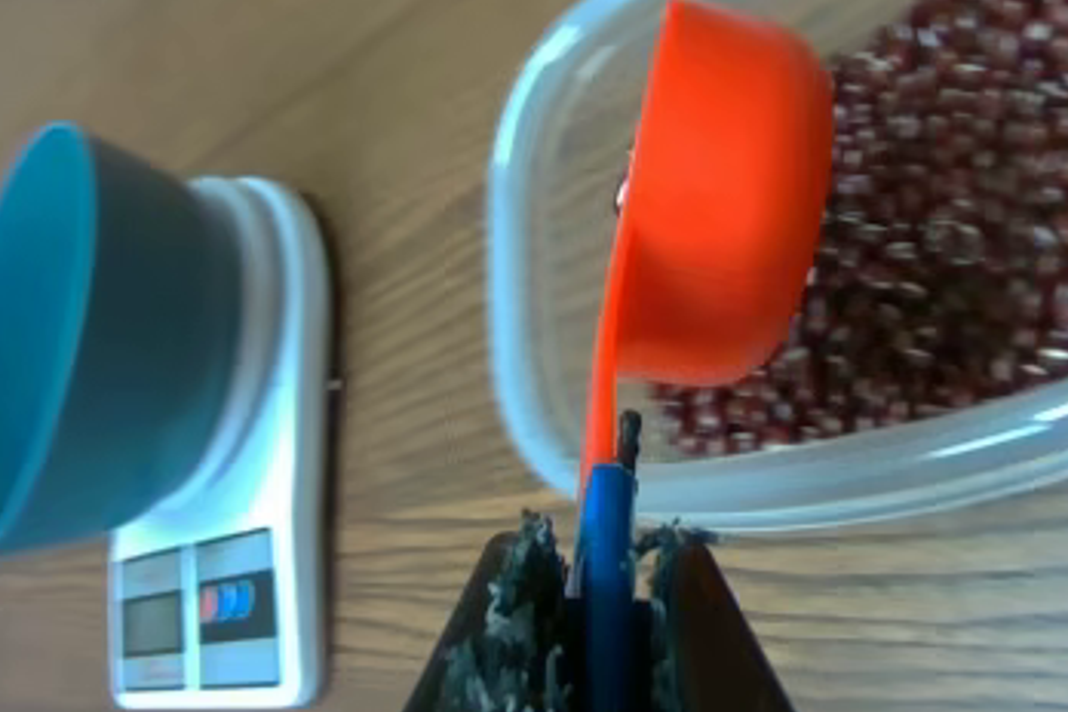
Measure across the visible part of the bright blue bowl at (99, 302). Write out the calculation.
Physical span ≈ 14.0 cm
Edge pixels: (50, 545), (131, 157)
Span in the image = √((131 - 50)² + (545 - 157)²) = 396 px
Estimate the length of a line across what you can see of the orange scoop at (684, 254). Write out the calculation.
Physical span ≈ 2.9 cm
Edge pixels: (614, 240), (804, 279)
Span in the image = √((804 - 614)² + (279 - 240)²) = 194 px
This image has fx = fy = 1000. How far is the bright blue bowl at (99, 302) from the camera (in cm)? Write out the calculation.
Depth = focal length × physical span / span in the image = 1000 × 14.0 / 396 = 35.4 cm
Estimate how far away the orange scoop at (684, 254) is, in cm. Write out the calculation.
Depth = focal length × physical span / span in the image = 1000 × 2.9 / 194 = 14.9 cm
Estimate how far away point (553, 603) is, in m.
0.079
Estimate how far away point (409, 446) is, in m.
0.359
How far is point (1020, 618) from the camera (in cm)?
20.4
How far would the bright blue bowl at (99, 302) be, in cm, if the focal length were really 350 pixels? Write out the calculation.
Depth = focal length × physical span / span in the image = 350 × 14.0 / 396 = 12.4 cm
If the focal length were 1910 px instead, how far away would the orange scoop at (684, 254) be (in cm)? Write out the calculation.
Depth = focal length × physical span / span in the image = 1910 × 2.9 / 194 = 28.6 cm
